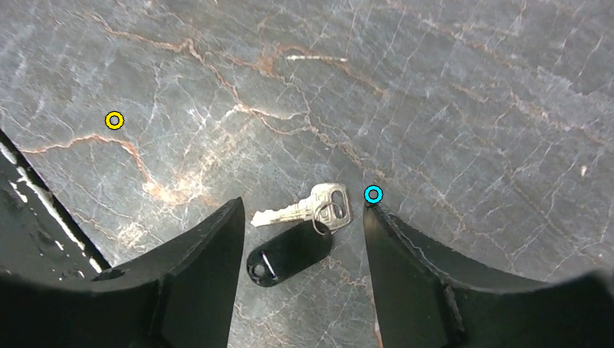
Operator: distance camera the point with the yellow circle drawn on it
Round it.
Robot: 20 cm
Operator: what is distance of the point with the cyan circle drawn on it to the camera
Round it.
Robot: 19 cm
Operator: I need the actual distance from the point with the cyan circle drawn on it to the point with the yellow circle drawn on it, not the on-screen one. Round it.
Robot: 15 cm
